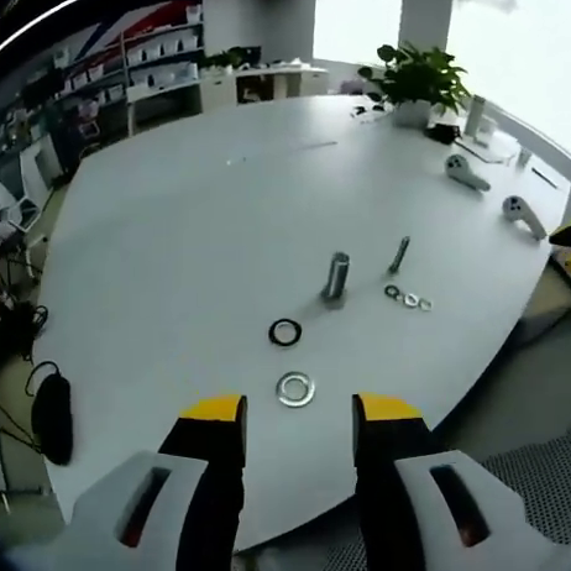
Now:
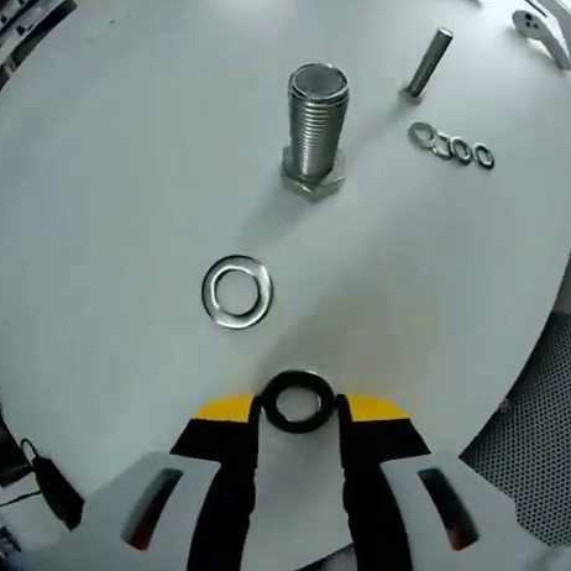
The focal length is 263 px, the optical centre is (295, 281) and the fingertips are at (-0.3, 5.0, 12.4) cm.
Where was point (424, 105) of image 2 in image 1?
[398, 276]
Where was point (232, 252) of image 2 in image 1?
[288, 318]
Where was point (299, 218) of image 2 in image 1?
[322, 314]
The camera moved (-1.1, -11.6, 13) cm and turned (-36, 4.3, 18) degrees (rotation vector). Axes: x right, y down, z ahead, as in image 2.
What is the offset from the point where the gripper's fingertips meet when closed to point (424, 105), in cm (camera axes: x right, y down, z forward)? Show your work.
Match in image 1: (398, 276)
Lens distortion: too large to triangulate
Depth ≈ 13.1 cm
Right of the camera ≈ 8.6 cm
Down from the camera ≈ -11.8 cm
From the fingertips = (right, down, depth) - fingertips = (8.6, -11.8, 13.1) - (-0.3, 5.0, 12.4) = (8.9, -16.8, 0.7) cm
Is that point where the fingertips would close? no
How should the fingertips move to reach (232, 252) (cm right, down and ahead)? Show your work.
Match in image 1: (288, 318)
Lens distortion: small
Without the rotation = (288, 318) rotated by (36, -4.3, -18) degrees = (250, 148)
Parallax in y = 148 - 252 = -104 px
Pixels from centre = 148 - 281 = -133 px
Depth = (focal length · move down - pixels from centre · move ahead) / parallax = (263 · (-11.6) - (-133) · 13) / (-104) = (-3050.8 - (-1729)) / (-104) = -1321.8 / (-104) = 12.7 cm
Right of the camera = (x - centre x) · depth / focal length = (232 - 295) · 12.7 / 263 = -3.0 cm
Down from the camera = (y - centre y) · depth / focal length = (252 - 281) · 12.7 / 263 = -1.4 cm
From the fingertips = (right, down, depth) - fingertips = (-3.0, -1.4, 12.7) - (-0.3, 5.0, 12.4) = (-2.7, -6.4, 0.3) cm
Is that point where the fingertips would close? no
